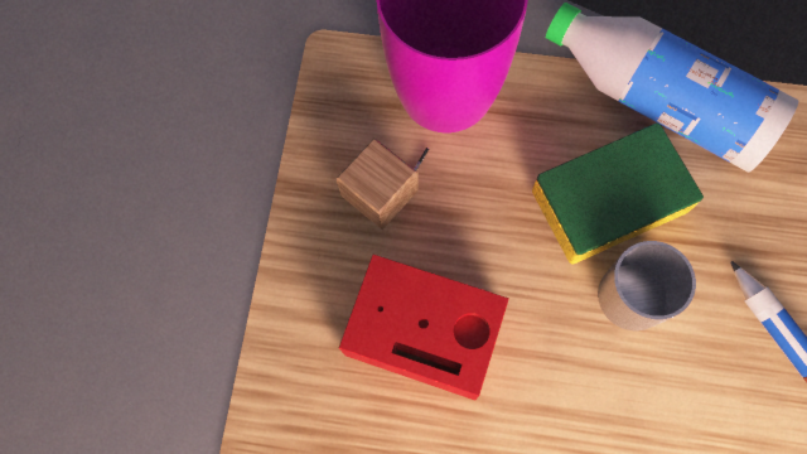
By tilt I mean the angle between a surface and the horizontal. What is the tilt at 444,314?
0°.

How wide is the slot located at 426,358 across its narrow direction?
0.3 in.

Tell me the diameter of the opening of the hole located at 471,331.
1.0 in.

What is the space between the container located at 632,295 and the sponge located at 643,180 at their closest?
0.5 in.

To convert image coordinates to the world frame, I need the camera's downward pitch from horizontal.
73°.

